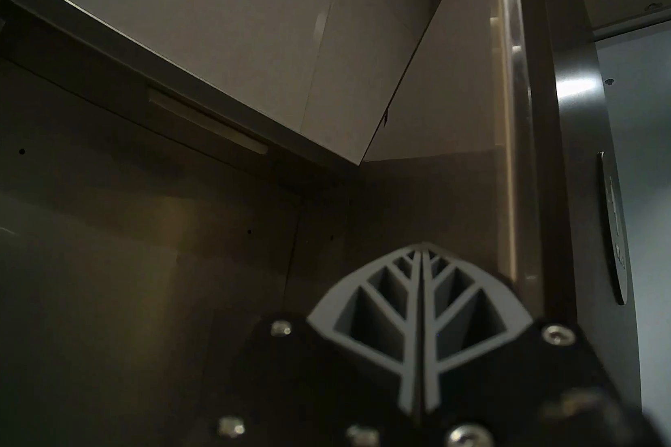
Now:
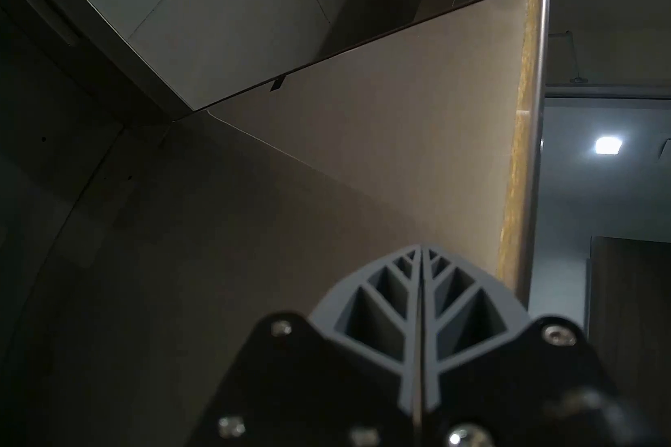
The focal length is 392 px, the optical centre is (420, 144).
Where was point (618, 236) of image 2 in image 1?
out of view
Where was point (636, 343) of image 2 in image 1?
out of view
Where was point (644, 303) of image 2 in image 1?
out of view
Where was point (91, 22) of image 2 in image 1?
[273, 127]
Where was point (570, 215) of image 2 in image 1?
out of view
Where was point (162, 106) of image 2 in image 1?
[342, 172]
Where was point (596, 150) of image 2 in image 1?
out of view
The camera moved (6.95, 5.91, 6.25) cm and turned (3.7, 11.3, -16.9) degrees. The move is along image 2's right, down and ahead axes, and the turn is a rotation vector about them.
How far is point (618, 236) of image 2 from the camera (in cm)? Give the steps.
Match in image 1: out of view, so can't triangulate
Depth ≈ 263.6 cm
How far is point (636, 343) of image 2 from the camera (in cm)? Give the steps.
Match in image 1: out of view, so can't triangulate
Depth ≈ 216.9 cm
